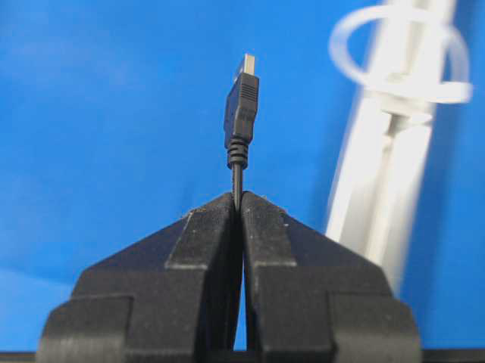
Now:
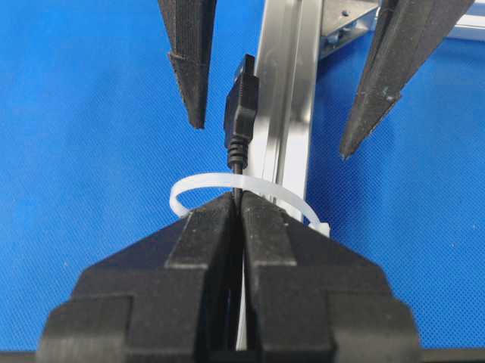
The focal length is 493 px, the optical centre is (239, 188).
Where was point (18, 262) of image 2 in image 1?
[159, 107]
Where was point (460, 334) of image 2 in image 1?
out of view
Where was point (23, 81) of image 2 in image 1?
out of view
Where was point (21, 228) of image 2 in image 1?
[162, 79]
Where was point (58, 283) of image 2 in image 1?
[195, 127]
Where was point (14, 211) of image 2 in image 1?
[155, 64]
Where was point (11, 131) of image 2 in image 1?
out of view
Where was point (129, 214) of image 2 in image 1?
[259, 77]
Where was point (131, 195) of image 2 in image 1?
[261, 61]
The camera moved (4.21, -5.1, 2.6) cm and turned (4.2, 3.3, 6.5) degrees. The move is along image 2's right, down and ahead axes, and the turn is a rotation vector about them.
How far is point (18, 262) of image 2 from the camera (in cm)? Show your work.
Match in image 1: (159, 107)
Lens distortion: small
With the camera's turn undone = (159, 107) rotated by (-4.2, -3.3, -6.5) degrees = (124, 154)
Disparity in y = 154 - 262 = -108 px
Pixels from centre = 154 - 188 = -34 px
Depth = (focal length * move down - pixels from centre * move ahead) / disparity = (493 * (-5.1) - (-34) * 2.6) / (-108) = (-2514.3 - (-88.4)) / (-108) = -2425.9 / (-108) = 22.5 cm
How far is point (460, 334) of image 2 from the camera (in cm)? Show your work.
Match in image 1: out of view, so can't triangulate
Estimated depth ~ 20.7 cm
